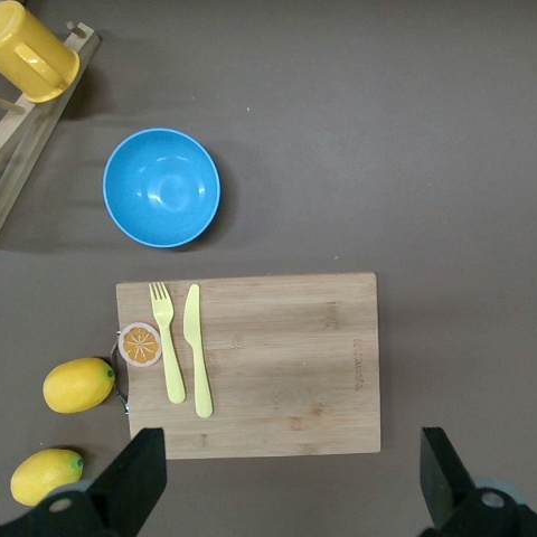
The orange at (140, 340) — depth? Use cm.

55.0

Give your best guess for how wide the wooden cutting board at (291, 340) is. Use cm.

32.0

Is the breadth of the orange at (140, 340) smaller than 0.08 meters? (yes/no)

Yes

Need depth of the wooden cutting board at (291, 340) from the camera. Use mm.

552

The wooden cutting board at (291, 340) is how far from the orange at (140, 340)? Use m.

0.192

